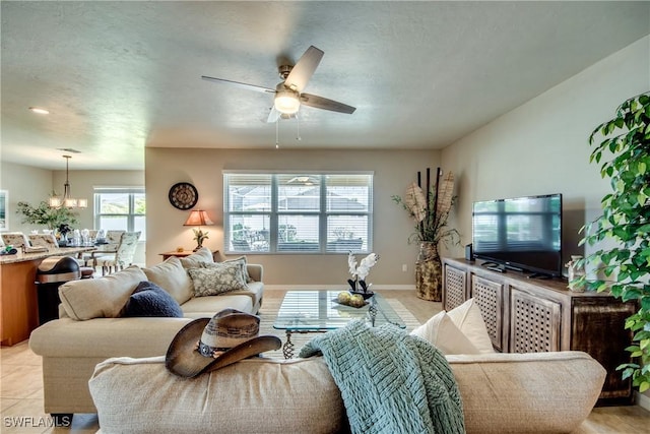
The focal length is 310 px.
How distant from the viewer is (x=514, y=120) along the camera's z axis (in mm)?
3322

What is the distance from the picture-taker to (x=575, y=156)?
2545 millimetres

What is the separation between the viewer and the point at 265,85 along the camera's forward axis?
8.95 feet

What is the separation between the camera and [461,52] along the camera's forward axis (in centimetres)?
218

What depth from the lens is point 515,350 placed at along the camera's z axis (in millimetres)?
2527

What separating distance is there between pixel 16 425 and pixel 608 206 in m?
3.61

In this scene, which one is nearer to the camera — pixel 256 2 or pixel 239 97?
pixel 256 2

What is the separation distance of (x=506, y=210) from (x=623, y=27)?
5.17ft

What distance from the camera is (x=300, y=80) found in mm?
2107

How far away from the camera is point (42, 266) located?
128 inches

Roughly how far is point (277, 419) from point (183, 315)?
5.94 feet

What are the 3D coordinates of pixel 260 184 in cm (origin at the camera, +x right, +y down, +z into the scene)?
(-113, -57, 534)

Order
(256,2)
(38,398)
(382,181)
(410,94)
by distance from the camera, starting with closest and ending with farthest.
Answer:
(256,2) → (38,398) → (410,94) → (382,181)

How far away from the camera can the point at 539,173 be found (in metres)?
2.94

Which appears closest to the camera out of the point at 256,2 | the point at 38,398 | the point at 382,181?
the point at 256,2

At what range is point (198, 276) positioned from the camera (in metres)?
3.10

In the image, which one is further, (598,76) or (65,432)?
(598,76)

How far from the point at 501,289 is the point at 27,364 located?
416 centimetres

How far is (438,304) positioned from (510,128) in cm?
252

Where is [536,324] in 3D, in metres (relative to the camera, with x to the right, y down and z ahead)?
(1.59, 0.81, 2.29)

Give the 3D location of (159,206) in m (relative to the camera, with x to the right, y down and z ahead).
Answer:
(-2.80, -0.17, 5.17)

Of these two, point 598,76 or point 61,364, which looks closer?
point 61,364

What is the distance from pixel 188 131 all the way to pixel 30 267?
2.33 m
